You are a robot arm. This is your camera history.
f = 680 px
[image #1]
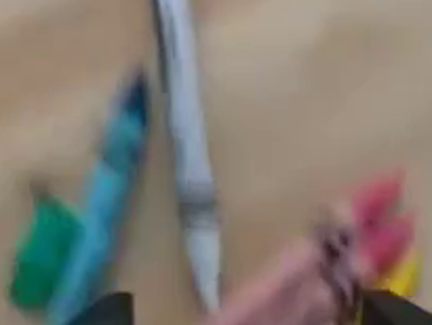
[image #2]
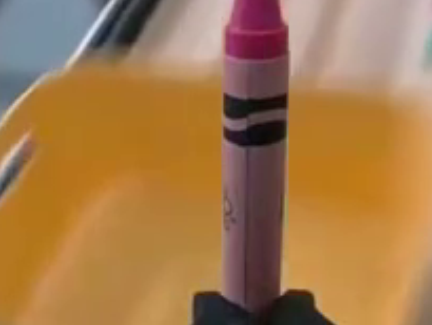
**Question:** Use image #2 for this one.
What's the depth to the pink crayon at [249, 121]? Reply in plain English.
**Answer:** Maybe 0.091 m.

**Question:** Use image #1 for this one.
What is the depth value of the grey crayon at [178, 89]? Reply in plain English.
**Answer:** It's roughly 0.153 m from the lens.

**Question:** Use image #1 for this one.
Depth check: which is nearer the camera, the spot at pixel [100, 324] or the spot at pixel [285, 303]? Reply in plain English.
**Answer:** It looks like the spot at pixel [100, 324] is nearer.

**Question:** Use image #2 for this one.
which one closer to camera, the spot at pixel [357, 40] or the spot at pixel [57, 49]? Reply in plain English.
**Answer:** It looks like the spot at pixel [357, 40] is nearer.

